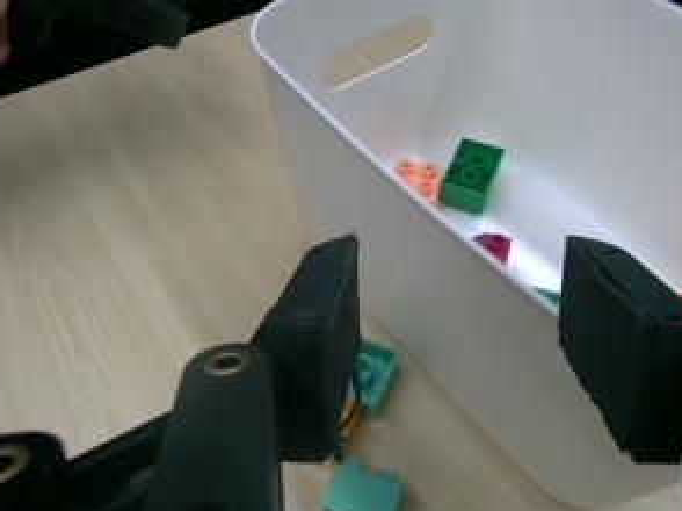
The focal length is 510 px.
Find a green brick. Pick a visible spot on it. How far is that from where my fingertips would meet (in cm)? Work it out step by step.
Where the fingertips would meet: at (456, 270), depth ~ 11.2 cm
Green brick: at (472, 173), depth ~ 34.1 cm
Ahead = object depth - fingertip depth = 34.1 - 11.2 = 22.9 cm
Right of the fingertips ~ 2.9 cm
Down from the fingertips ~ -5.2 cm
Distance = sqrt(ahead**2 + right**2 + down**2) = sqrt(22.9**2 + 2.9**2 + (-5.2)**2) = 23.7 cm
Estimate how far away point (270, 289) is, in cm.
31.1
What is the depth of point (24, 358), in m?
0.277
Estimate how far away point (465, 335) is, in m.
0.200
